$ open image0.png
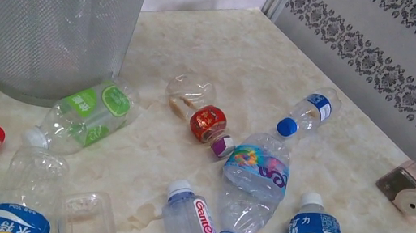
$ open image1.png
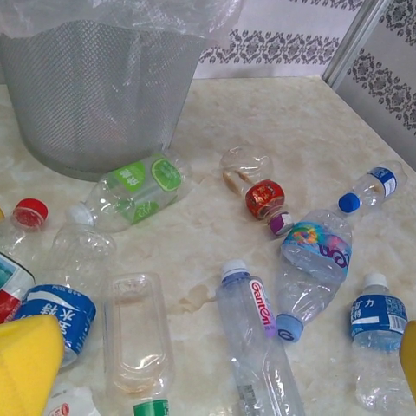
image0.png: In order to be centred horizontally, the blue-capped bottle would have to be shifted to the left.
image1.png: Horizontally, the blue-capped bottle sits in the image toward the right.
